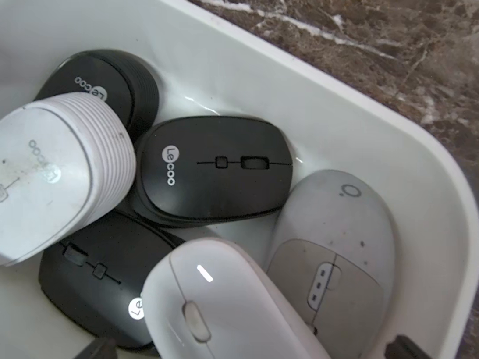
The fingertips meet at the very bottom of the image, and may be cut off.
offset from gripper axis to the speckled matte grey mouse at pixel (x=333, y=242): Right: 0.042 m / up: 0.001 m.
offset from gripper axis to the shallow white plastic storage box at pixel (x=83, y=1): Left: 0.090 m / up: 0.101 m.
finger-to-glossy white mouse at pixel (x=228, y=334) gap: 0.023 m.
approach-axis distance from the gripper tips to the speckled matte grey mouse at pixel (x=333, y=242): 0.056 m.
